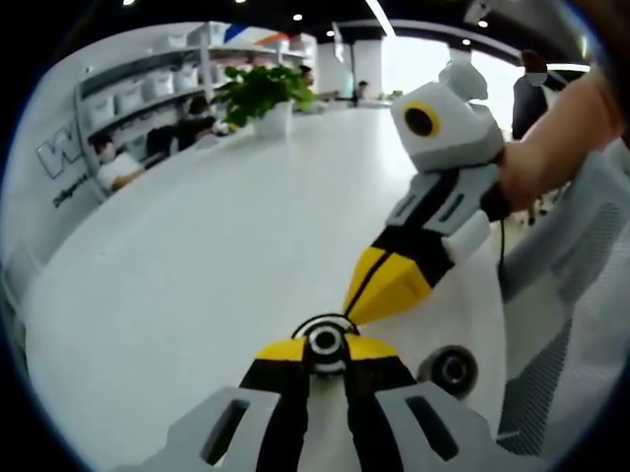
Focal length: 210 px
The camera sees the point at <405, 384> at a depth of six centimetres.
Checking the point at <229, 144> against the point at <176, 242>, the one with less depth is the point at <176, 242>.
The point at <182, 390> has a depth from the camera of ten centimetres.
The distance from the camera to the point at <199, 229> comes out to twenty-six centimetres.
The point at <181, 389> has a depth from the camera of ten centimetres.
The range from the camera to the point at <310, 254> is twenty-one centimetres.
